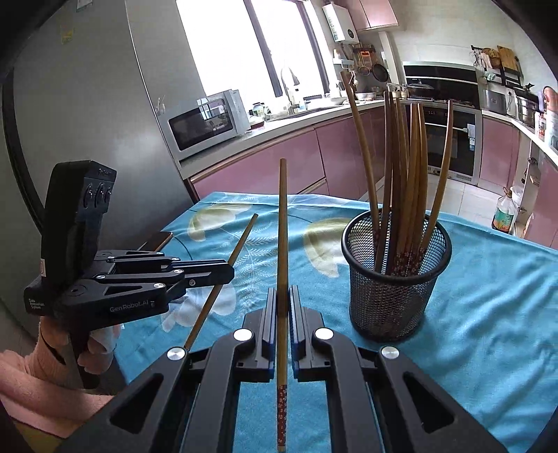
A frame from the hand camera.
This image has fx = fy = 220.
By my estimate, point x=283, y=207 is 6.4 inches from the camera.
The real-world distance between point x=434, y=315 and point x=283, y=207 is approximately 7.5 inches.
Looking at point x=434, y=315 and point x=220, y=73, the one further back is point x=220, y=73.
The range from the camera to point x=322, y=241 is 12.5 inches.
Point x=419, y=148 sits 5.8 inches from the camera.
Point x=173, y=316 lies at roughly 10.6 inches from the camera.
